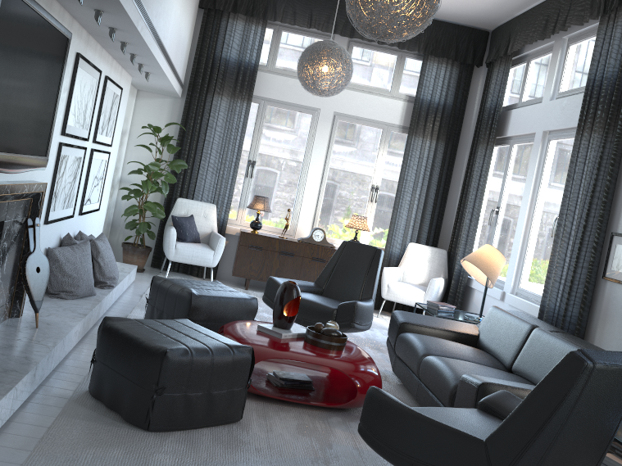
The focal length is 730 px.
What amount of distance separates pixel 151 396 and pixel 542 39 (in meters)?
5.02

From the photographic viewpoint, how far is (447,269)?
791cm

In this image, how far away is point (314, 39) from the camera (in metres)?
8.03

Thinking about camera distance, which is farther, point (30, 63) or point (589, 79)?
point (589, 79)

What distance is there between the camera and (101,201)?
624 centimetres

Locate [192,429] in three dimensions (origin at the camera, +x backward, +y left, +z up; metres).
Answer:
(-3.30, 0.53, -0.89)

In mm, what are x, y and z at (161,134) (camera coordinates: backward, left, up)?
(-7899, 1644, 1084)

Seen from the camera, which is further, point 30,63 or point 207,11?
point 207,11

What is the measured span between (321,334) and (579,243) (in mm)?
2215

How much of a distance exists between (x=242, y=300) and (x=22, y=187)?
1.82m

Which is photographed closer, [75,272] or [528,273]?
[75,272]

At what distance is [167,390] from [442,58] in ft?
19.4

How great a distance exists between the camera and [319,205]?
815 centimetres

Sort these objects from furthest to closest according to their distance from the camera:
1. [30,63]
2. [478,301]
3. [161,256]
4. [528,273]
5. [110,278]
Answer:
[161,256]
[478,301]
[528,273]
[110,278]
[30,63]

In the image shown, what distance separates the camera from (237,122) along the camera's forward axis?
309 inches

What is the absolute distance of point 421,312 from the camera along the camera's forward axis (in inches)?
326

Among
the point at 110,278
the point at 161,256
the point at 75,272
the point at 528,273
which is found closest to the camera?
the point at 75,272

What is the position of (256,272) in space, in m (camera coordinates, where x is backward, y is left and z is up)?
(-7.64, 0.57, -0.41)

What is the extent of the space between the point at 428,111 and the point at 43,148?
529 centimetres

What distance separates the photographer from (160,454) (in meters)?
2.93

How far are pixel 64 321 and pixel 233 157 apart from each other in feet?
13.3

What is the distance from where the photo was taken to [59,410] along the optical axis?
3.18 metres

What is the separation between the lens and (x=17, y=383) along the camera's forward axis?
116 inches
